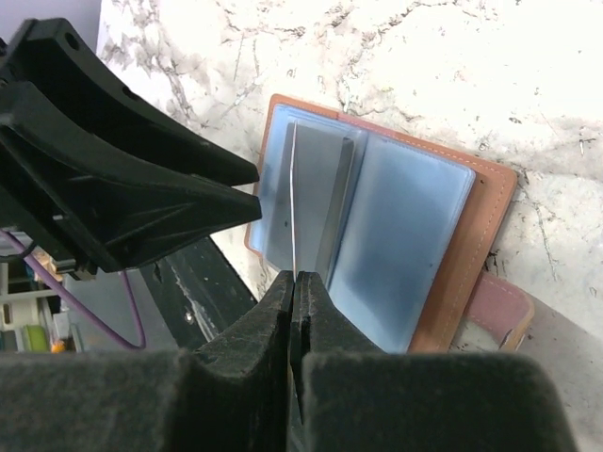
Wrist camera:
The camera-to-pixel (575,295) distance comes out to 5.3 inches.
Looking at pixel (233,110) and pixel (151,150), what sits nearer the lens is pixel (151,150).
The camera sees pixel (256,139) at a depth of 11.1 inches.
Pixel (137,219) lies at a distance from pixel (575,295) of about 7.5 inches.
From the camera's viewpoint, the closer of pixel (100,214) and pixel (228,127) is pixel (100,214).
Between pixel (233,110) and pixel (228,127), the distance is 0.5 inches.
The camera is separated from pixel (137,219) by 8.1 inches.
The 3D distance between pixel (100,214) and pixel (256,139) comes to 4.6 inches.
